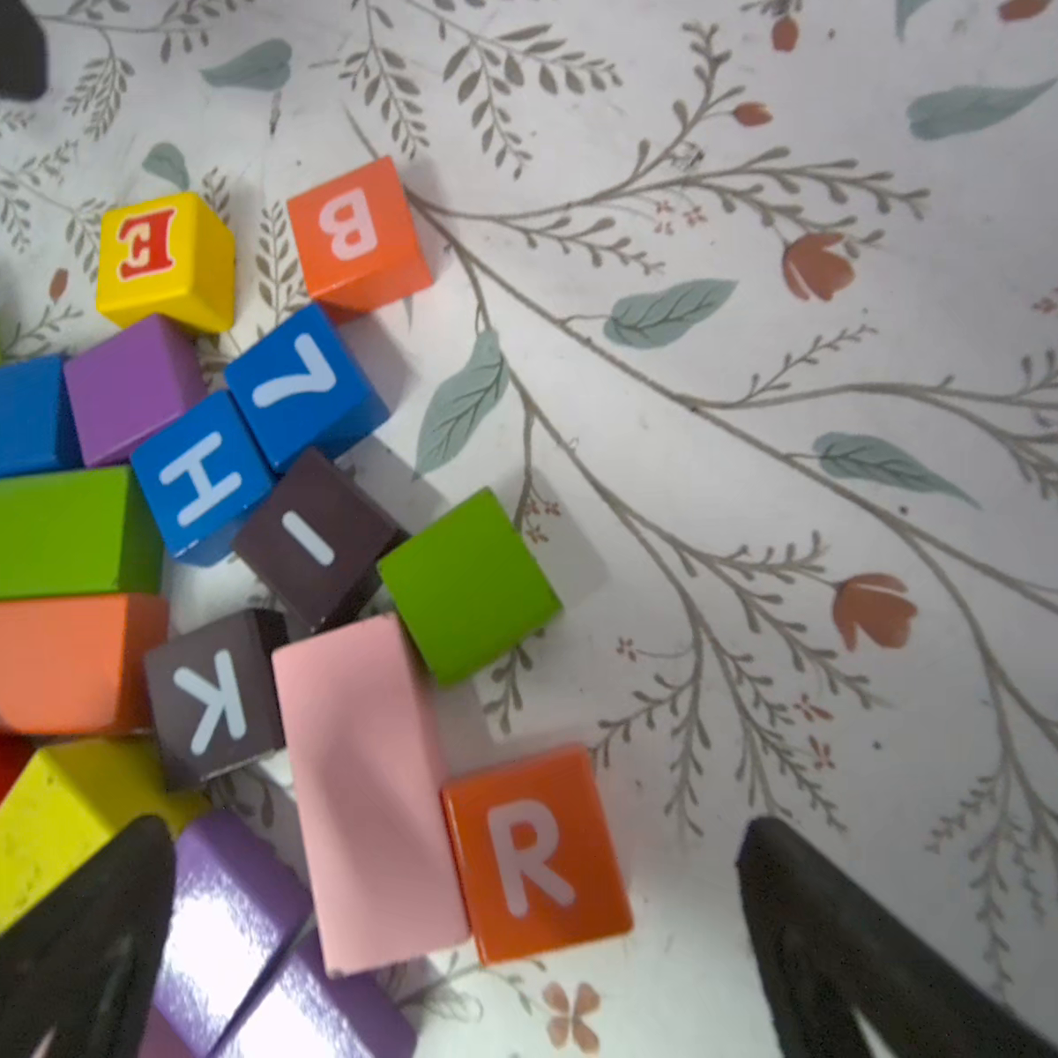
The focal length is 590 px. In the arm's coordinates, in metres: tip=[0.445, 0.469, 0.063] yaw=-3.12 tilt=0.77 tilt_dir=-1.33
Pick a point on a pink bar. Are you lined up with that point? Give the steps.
Pink bar: at (365, 788)
Where the gripper would land, going straight down: (482, 835)
Offset right in the image ≈ -0.025 m
Offset up in the image ≈ 0.007 m
Image right, in the arm's axes = (cos(yaw), sin(yaw)) = (cos(-3.12), sin(-3.12)) = (-1.000, -0.022)
Image up, in the arm's axes = (-sin(yaw), cos(yaw)) = (0.022, -1.000)
Move = offset right * image right + offset up * image up = -0.025 * (-1.000, -0.022) + 0.007 * (0.022, -1.000) = (0.025, -0.006) m
Goal = tip + move = (0.445, 0.469) + (0.025, -0.006) = (0.470, 0.463) m
Distance to move = sqrt(0.025^2 + (-0.006)^2) = 0.026 m
Lined up (within 0.02 m)? 0.026 >= 0.02, so no
